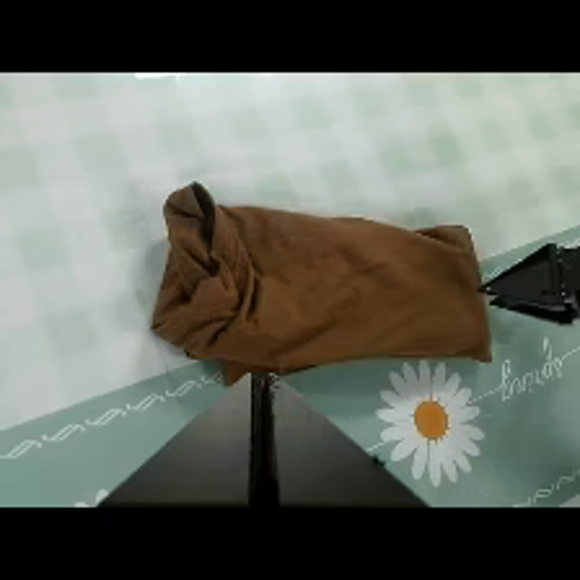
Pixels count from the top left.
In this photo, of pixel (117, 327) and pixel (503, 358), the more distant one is pixel (503, 358).
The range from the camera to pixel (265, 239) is 61 cm.
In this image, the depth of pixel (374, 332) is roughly 59 cm.
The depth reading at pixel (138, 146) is 59 cm.
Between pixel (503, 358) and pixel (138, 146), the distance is 44 cm.
